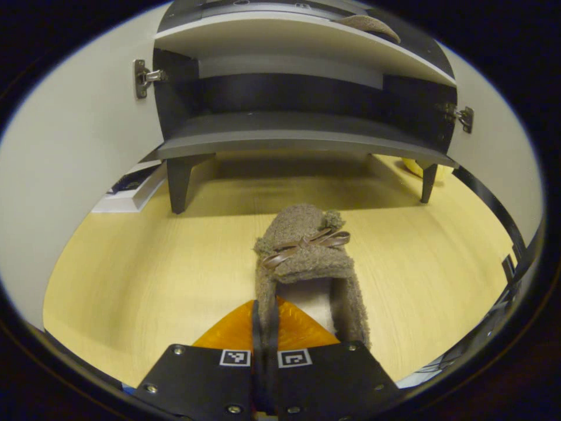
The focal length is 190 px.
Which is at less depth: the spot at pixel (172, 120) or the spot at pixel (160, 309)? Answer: the spot at pixel (160, 309)
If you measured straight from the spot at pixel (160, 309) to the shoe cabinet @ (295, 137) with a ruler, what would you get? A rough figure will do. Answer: around 271 mm
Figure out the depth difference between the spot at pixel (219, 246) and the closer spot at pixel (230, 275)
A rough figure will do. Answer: around 32 mm
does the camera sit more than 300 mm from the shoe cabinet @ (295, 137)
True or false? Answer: false
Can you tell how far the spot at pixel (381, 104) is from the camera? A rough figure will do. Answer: around 360 mm
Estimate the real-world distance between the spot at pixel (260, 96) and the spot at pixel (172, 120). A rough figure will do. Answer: around 210 mm
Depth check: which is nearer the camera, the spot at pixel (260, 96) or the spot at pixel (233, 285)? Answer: the spot at pixel (233, 285)
